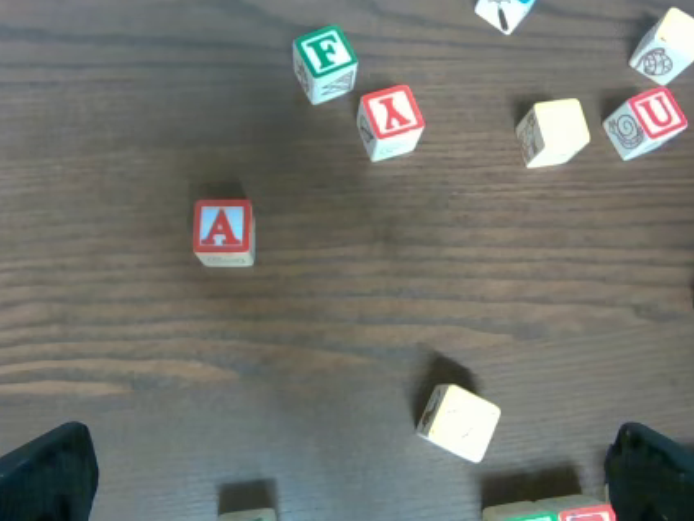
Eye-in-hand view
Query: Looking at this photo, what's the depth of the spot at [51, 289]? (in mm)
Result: 300 mm
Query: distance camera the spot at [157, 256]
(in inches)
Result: 12.2 in
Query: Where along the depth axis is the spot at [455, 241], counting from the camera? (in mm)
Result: 327 mm
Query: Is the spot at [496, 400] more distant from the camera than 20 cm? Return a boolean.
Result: true
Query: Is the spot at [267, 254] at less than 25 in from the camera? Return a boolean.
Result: true
